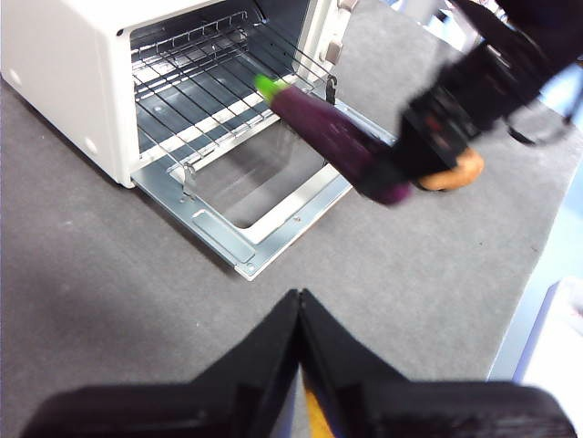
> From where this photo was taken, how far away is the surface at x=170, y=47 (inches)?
Looks like 21.5 in.
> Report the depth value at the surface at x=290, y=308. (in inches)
Approximately 4.4 in.
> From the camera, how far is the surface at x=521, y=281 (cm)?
I'd estimate 50.8 cm.
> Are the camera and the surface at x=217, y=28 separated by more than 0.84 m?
Nope.
